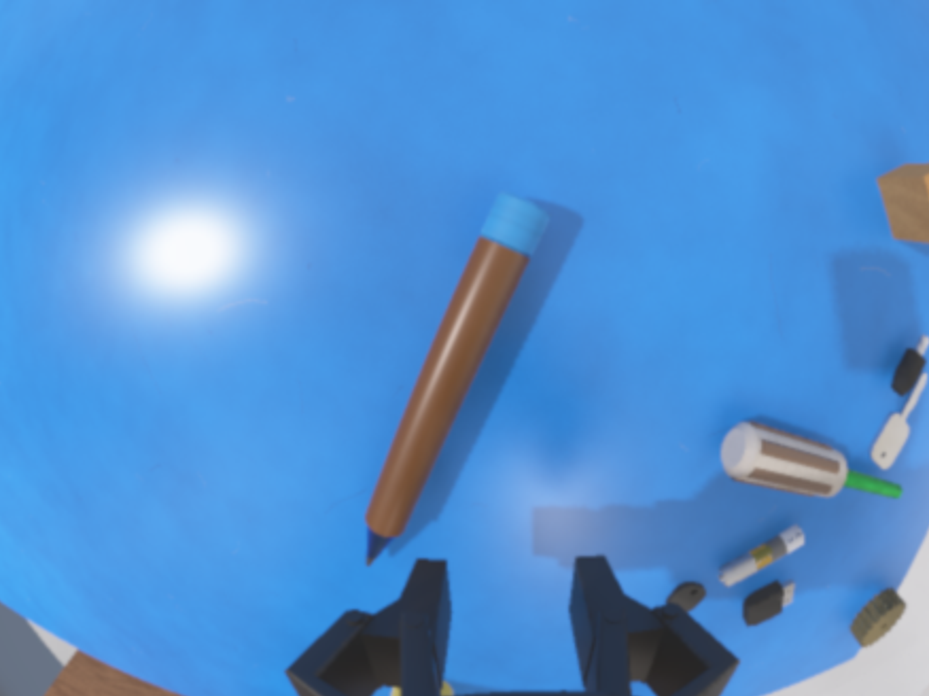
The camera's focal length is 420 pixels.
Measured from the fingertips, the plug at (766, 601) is 6 inches away.
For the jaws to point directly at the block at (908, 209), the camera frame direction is up.
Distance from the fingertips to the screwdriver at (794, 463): 4 inches.
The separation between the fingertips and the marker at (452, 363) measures 3 inches.
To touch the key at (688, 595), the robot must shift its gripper 3 inches right, 2 inches down and 1 inch forward.
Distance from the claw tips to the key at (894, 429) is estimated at 8 inches.
